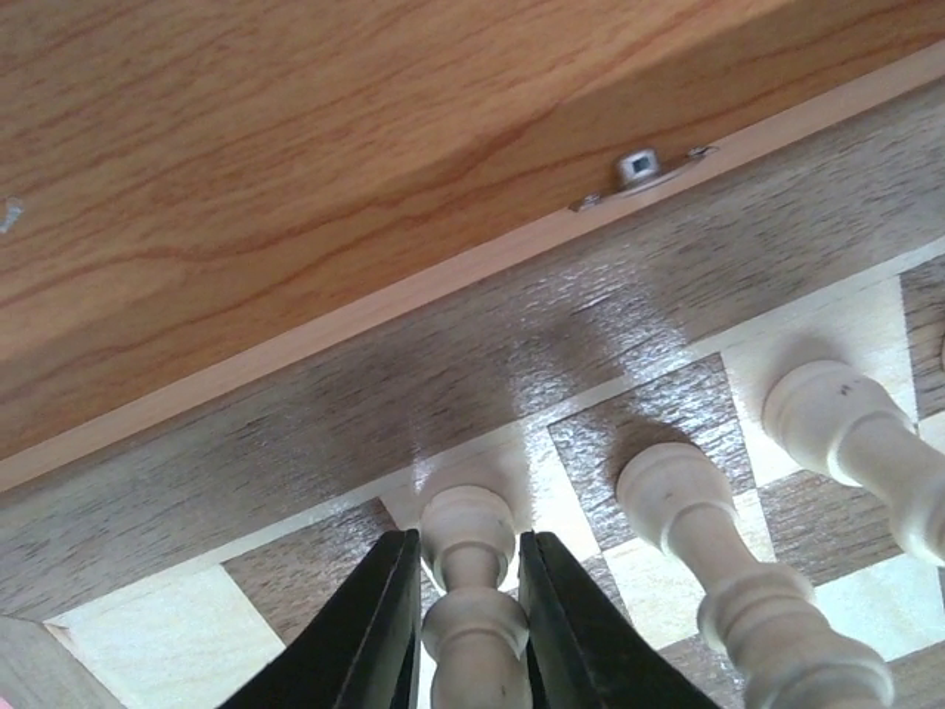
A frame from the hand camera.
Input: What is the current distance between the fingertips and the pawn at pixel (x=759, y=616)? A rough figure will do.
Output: Roughly 0.04 m
